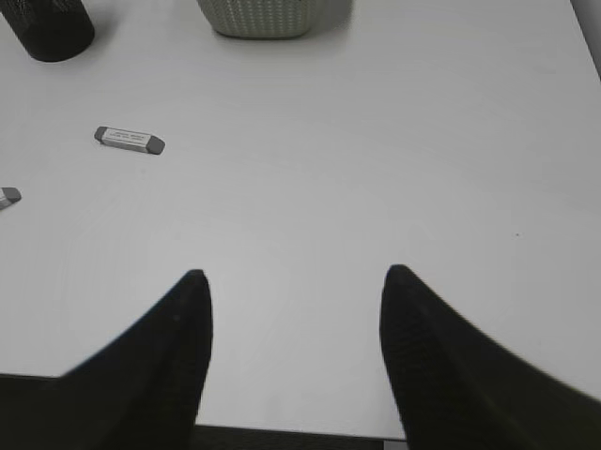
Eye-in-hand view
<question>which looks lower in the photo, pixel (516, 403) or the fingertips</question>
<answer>pixel (516, 403)</answer>
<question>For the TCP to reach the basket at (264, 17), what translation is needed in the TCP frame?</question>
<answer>2.7cm left; 5.4cm up; 42.5cm forward</answer>
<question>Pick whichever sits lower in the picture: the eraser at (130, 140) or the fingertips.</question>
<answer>the fingertips</answer>
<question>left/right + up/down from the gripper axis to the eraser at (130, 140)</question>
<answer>15.3cm left; 5.0cm down</answer>
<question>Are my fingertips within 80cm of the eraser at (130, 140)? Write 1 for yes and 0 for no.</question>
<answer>1</answer>
